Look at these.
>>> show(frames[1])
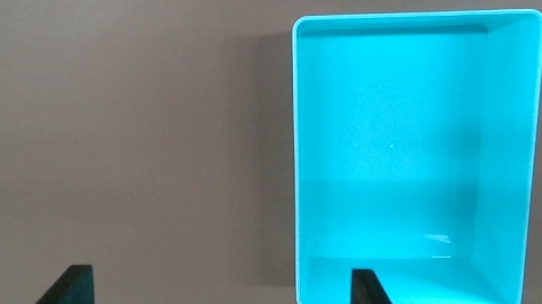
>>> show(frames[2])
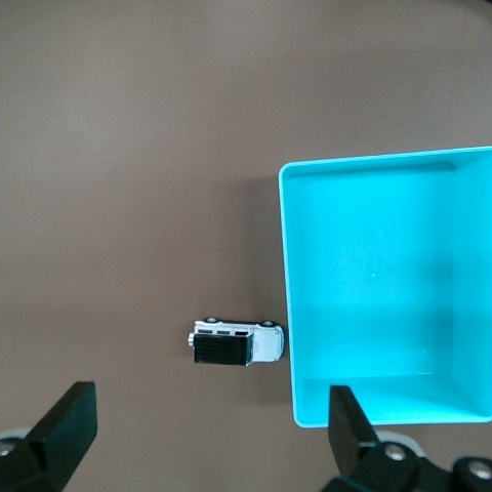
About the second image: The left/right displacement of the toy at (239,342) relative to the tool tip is 1.0 centimeters to the right.
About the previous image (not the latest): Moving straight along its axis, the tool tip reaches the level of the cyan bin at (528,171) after 28.0 centimeters.
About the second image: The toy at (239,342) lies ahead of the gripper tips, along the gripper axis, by 35.3 centimeters.
